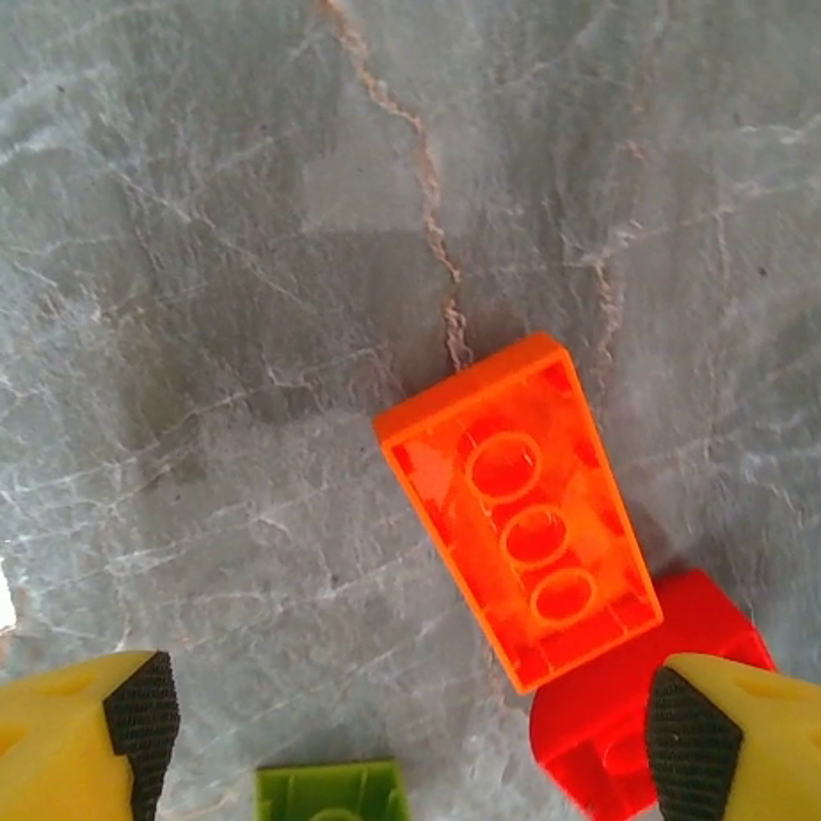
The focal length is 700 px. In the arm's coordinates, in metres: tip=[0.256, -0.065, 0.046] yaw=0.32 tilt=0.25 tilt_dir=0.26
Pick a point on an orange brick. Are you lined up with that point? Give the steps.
Orange brick: at (526, 516)
Where the gripper would land: (360, 527)
Gap right in the image: about 0.027 m
Gap up in the image: about 0.007 m
Image right, in the arm's axes = (cos(yaw), sin(yaw)) = (cos(0.32), sin(0.32)) = (0.949, 0.315)
Image up, in the arm's axes = (-sin(yaw), cos(yaw)) = (-0.315, 0.949)
Move = gap right * image right + gap up * image up = 0.027 * (0.949, 0.315) + 0.007 * (-0.315, 0.949) = (0.023, 0.015) m
Target = tip + move = (0.256, -0.065) + (0.023, 0.015) = (0.279, -0.050) m
Distance to move = sqrt(0.023^2 + 0.015^2) = 0.027 m
Lined up (within 0.02 m)? 0.027 >= 0.02, so no
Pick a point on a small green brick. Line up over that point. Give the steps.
Small green brick: at (336, 809)
Where the gripper would land: (360, 527)
Gap right in the image: about -0.011 m
Gap up in the image: about -0.067 m
Image right, in the arm's axes = (cos(yaw), sin(yaw)) = (cos(0.32), sin(0.32)) = (0.949, 0.315)
Image up, in the arm's axes = (-sin(yaw), cos(yaw)) = (-0.315, 0.949)
Move = gap right * image right + gap up * image up = -0.011 * (0.949, 0.315) + (-0.067) * (-0.315, 0.949) = (0.011, -0.067) m
Target = tip + move = (0.256, -0.065) + (0.011, -0.067) = (0.267, -0.132) m
Distance to move = sqrt(0.011^2 + (-0.067)^2) = 0.068 m
Already lined up (within 0.02 m)? 0.068 >= 0.02, so no
